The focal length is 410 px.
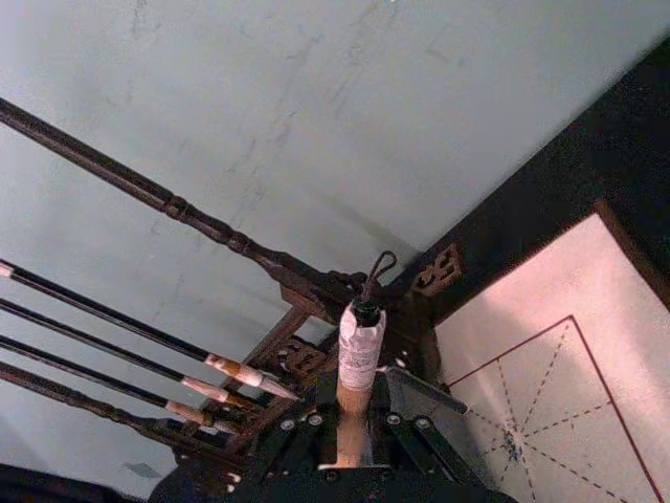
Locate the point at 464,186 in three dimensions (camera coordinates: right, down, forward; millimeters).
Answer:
(110, -55, 345)

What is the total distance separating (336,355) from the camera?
306 mm

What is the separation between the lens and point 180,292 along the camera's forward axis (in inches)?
17.89

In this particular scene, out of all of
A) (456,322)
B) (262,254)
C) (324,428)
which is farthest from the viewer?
(456,322)

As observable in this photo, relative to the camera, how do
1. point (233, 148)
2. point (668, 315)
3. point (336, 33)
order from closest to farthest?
point (668, 315)
point (336, 33)
point (233, 148)

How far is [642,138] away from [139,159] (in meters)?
0.360

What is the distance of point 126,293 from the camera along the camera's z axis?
0.461 meters

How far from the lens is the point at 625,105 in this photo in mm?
261

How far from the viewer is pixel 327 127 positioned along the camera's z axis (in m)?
0.319

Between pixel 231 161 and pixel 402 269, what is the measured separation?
7.54 inches

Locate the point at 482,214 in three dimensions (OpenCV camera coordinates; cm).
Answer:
(12.3, -3.1, 33.8)

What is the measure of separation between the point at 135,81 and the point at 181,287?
0.727 feet

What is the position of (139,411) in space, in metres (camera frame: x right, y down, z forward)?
(-0.302, 0.250, 0.641)

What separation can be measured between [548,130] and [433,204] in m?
0.103

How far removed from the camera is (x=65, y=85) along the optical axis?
308mm

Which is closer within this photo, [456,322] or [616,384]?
[616,384]

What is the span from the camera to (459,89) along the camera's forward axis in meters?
0.294

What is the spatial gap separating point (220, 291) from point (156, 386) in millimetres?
240

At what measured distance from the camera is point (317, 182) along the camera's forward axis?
0.352m

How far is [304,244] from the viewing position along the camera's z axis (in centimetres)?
39.8

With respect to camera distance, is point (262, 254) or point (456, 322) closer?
point (262, 254)

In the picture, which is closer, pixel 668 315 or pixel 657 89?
pixel 668 315

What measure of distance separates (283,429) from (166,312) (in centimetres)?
37.9
